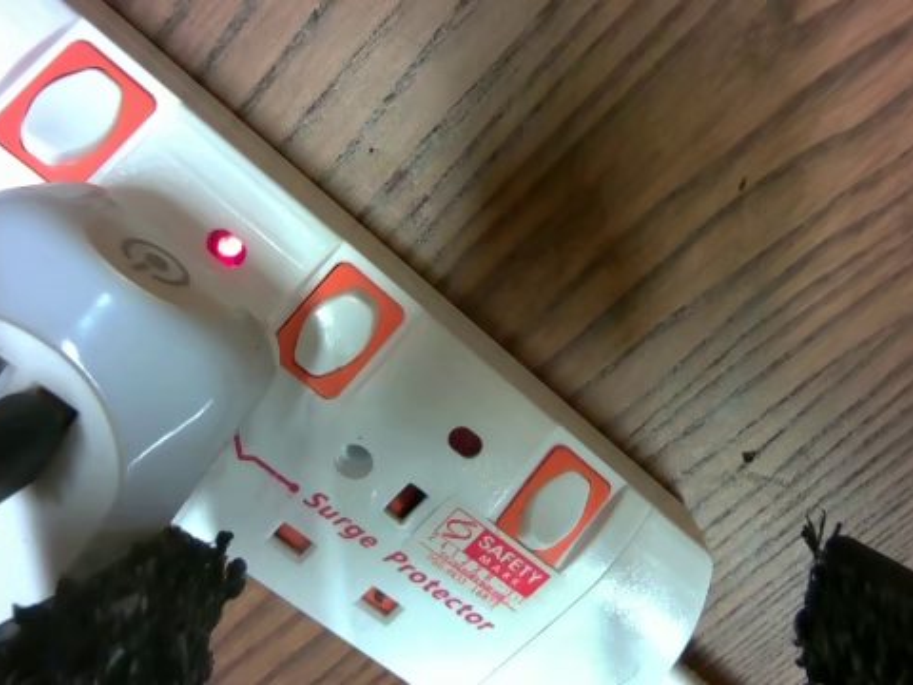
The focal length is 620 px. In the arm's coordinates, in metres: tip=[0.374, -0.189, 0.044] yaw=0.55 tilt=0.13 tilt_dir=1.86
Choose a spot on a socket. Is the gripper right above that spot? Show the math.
Socket: at (419, 389)
Where the gripper would land: (513, 480)
Error right in the picture ≈ -0.018 m
Error up in the picture ≈ 0.019 m
Picture right, in the arm's axes = (cos(yaw), sin(yaw)) = (cos(0.55), sin(0.55)) = (0.853, 0.523)
Picture up, in the arm's axes = (-sin(yaw), cos(yaw)) = (-0.523, 0.853)
Move = error right * picture right + error up * picture up = -0.018 * (0.853, 0.523) + 0.019 * (-0.523, 0.853) = (-0.025, 0.007) m
Goal = tip + move = (0.374, -0.189) + (-0.025, 0.007) = (0.349, -0.182) m
Length of the move = sqrt((-0.025)^2 + 0.007^2) = 0.026 m
Lined up (within 0.02 m)? 0.026 >= 0.02, so no
